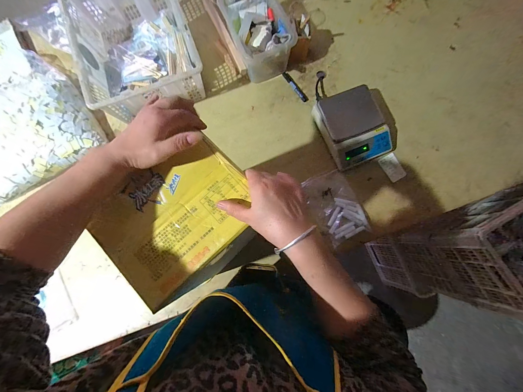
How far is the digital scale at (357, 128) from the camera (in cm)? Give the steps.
Edge pixels: (336, 93), (369, 160)
Real size: about 25.0 cm
Size in the image = sqrt((369 - 336)^2 + (160 - 93)^2) = 75 px
Focal length: about 220 px
Distance from the camera = focal length * real size / size in the image = 220 * 25.0 / 75 = 73.3 cm
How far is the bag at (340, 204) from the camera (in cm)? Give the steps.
Edge pixels: (318, 175), (351, 237)
Real size: about 22.7 cm
Size in the image = sqrt((351 - 318)^2 + (237 - 175)^2) = 70 px
Distance from the camera = focal length * real size / size in the image = 220 * 22.7 / 70 = 71.3 cm
